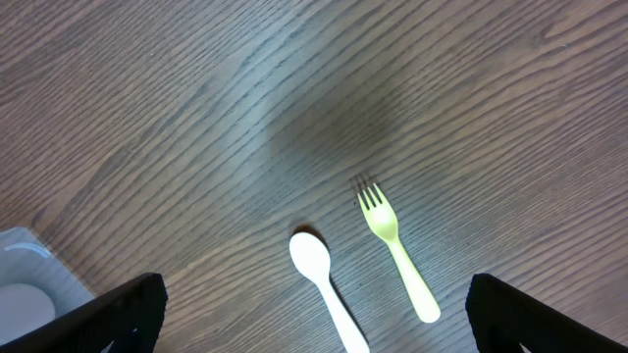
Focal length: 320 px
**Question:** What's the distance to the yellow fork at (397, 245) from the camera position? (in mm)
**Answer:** 289 mm

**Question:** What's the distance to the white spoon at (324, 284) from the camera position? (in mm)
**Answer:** 303 mm

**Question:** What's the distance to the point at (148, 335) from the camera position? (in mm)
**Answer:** 88 mm

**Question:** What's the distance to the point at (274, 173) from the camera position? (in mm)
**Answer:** 277 mm

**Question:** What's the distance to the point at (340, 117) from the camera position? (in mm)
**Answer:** 263 mm

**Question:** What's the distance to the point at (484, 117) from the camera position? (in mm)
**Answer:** 263 mm

